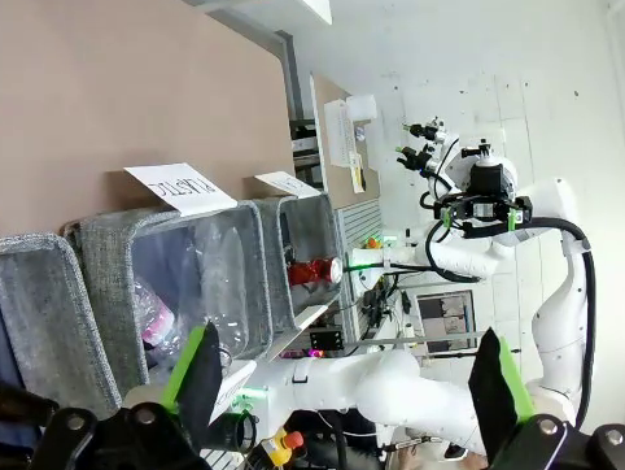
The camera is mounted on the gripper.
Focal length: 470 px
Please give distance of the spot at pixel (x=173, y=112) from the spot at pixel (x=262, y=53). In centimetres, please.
41.2 cm
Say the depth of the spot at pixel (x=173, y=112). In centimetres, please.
66.0 cm
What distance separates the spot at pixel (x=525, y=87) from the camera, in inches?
120.6 in
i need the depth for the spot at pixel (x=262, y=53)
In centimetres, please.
99.4 cm
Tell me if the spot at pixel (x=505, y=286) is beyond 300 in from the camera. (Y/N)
N
